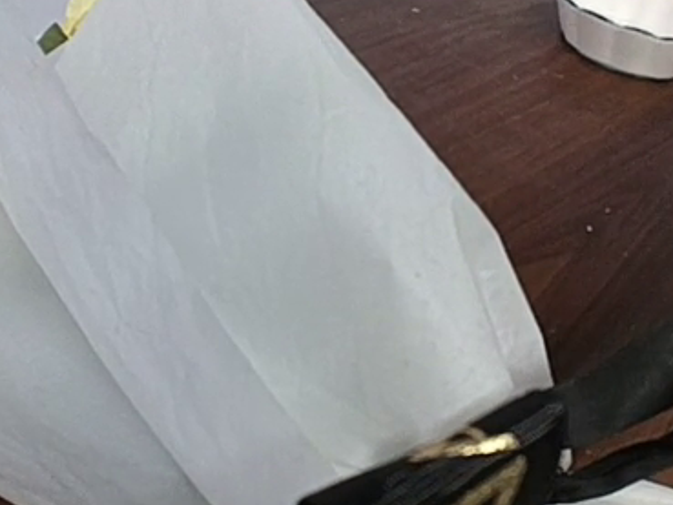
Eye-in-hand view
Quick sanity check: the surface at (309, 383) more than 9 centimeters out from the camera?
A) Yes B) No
A)
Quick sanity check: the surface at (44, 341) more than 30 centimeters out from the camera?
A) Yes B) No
B)
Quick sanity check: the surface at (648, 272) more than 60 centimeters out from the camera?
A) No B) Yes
A)
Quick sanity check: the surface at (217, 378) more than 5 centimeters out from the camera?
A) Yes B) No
A)
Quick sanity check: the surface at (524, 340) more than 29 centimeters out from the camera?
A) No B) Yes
A)
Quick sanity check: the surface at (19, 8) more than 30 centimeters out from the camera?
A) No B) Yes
B)
